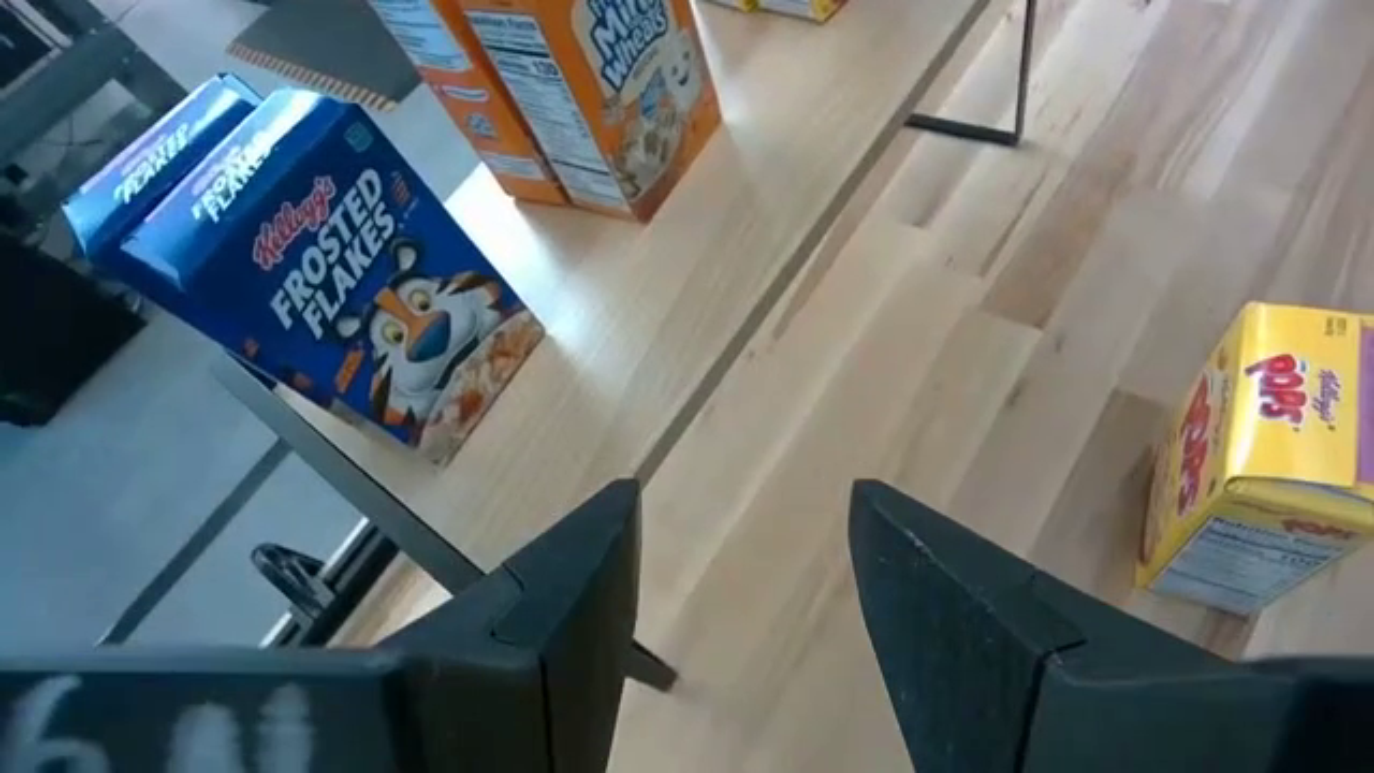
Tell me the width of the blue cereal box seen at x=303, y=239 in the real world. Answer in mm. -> 76 millimeters
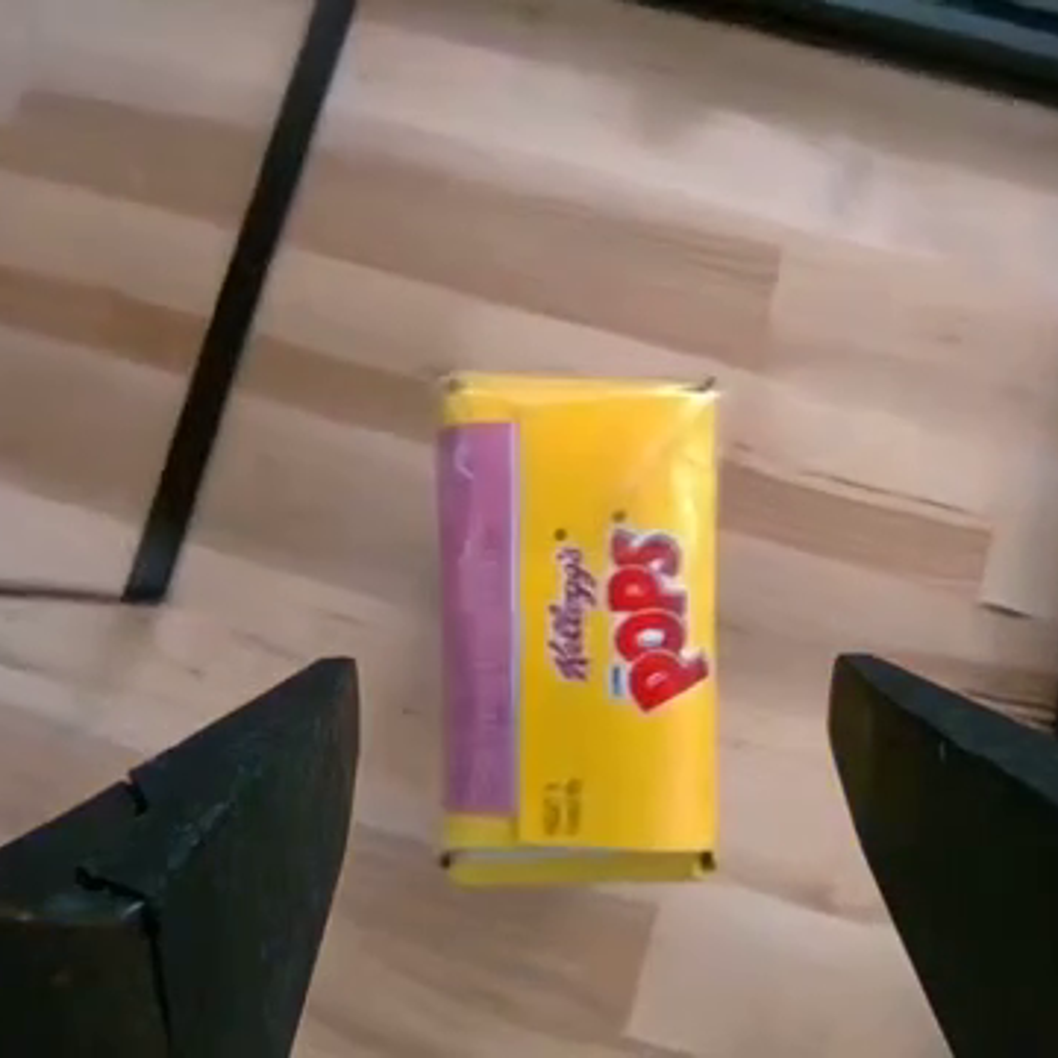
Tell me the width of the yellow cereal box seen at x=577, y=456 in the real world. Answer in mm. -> 36 millimeters
